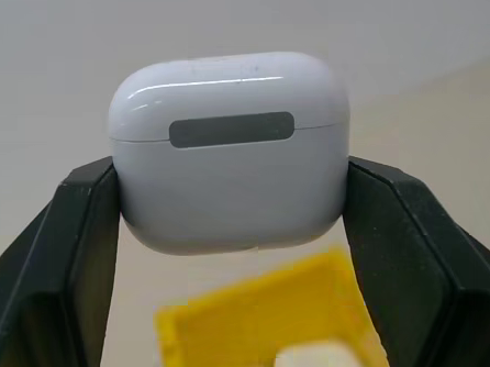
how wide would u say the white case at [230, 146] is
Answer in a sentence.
Width-wise, the white case at [230, 146] comes in at 4.8 centimetres.
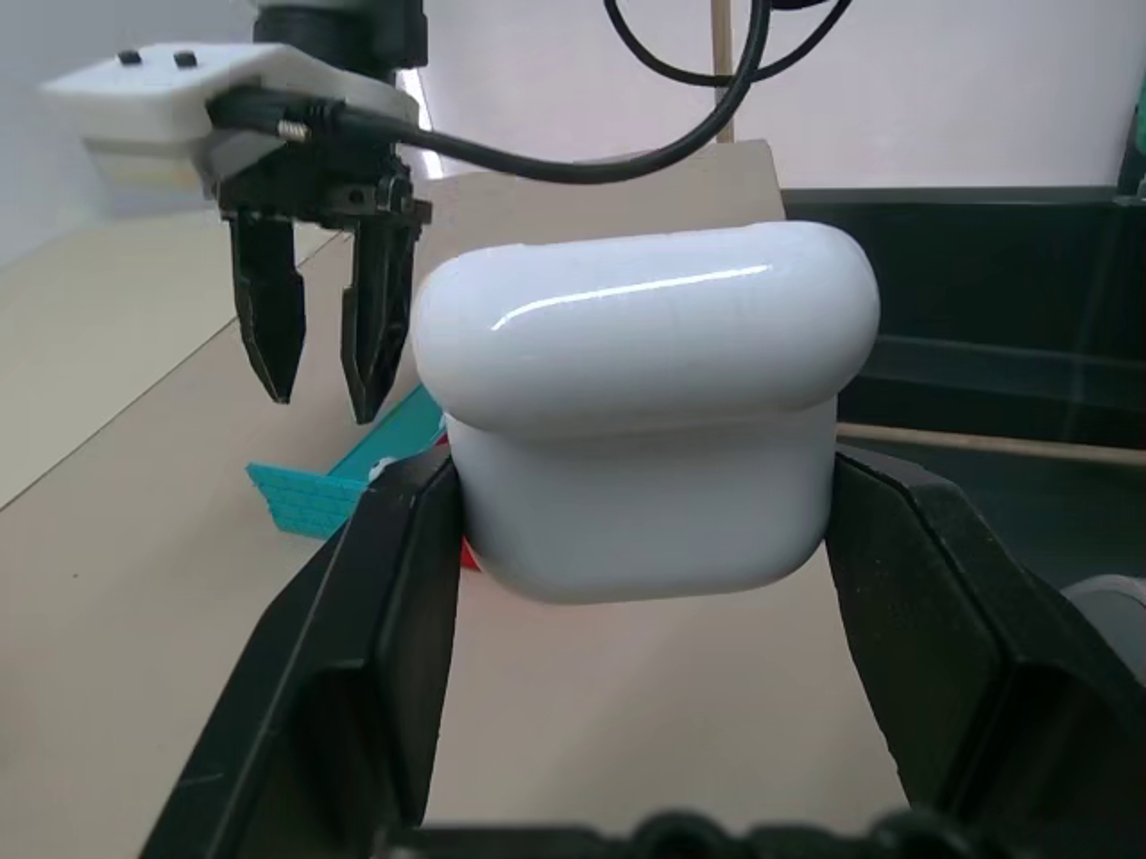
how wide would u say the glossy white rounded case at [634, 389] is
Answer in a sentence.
Width-wise, the glossy white rounded case at [634, 389] comes in at 4.5 centimetres.
